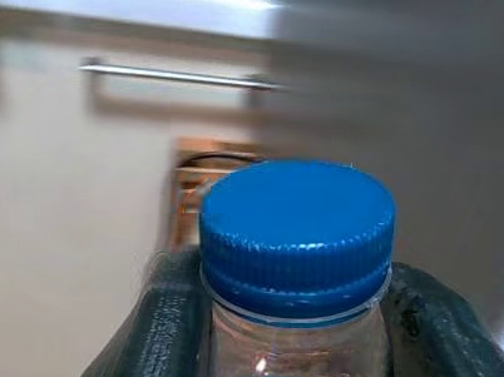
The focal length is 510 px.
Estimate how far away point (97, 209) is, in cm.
66.0
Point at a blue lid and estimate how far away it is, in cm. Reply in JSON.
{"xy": [296, 233], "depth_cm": 6.9}
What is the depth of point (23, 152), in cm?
59.6
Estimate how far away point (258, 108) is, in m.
0.58
